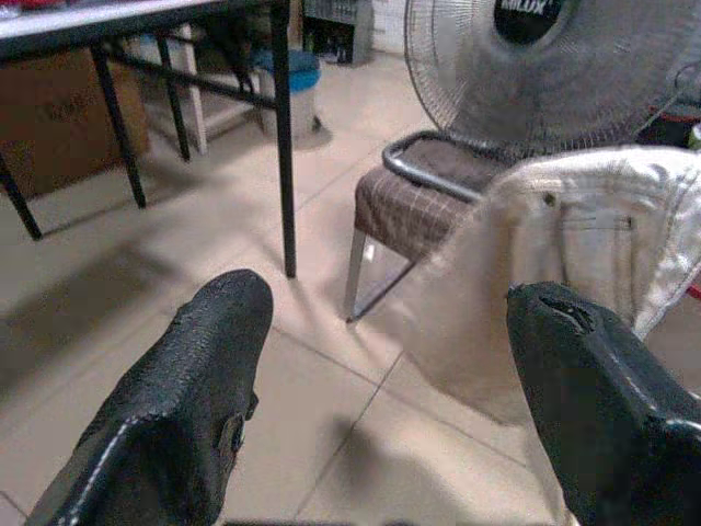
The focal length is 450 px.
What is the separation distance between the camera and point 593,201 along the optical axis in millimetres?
294

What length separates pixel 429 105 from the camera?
829 millimetres

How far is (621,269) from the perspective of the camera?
0.939ft

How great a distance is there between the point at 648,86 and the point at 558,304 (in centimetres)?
71.5

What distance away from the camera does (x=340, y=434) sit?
2.901 ft

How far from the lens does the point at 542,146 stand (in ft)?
2.639

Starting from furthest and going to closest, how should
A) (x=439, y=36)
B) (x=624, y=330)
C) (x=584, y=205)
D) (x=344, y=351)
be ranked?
(x=344, y=351) > (x=439, y=36) > (x=584, y=205) > (x=624, y=330)

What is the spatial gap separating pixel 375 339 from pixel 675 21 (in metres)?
0.791

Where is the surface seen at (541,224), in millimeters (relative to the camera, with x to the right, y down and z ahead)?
(135, -32, 319)

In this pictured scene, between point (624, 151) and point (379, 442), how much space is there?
0.739 metres

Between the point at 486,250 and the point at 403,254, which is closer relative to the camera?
the point at 486,250

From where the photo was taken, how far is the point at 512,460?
87.8 cm

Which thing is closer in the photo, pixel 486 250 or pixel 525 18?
pixel 486 250

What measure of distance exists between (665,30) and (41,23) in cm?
77.7

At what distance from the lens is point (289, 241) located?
1132 millimetres

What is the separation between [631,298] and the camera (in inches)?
11.06

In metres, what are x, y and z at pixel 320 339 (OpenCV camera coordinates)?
(-0.080, 0.168, 1.054)

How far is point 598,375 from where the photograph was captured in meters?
0.066

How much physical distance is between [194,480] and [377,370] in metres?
0.960

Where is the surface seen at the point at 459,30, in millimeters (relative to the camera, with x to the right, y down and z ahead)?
(173, -392, 720)

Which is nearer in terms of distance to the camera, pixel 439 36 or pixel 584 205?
pixel 584 205

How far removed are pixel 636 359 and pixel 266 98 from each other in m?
0.952

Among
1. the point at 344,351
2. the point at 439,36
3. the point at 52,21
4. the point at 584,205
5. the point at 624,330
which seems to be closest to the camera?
the point at 624,330
